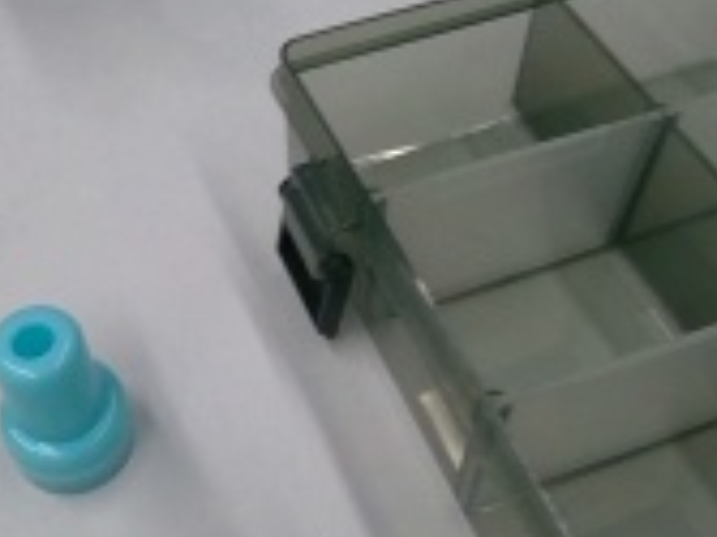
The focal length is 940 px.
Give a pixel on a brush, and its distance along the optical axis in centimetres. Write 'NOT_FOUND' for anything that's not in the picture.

NOT_FOUND

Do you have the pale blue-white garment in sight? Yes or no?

no

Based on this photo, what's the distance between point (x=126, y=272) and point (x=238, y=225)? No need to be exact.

3 cm

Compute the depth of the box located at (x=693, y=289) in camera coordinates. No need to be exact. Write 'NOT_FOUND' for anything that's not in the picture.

21 cm

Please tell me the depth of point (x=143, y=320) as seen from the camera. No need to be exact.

21 cm

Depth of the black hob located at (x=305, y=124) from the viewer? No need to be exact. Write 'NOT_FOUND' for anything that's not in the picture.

NOT_FOUND

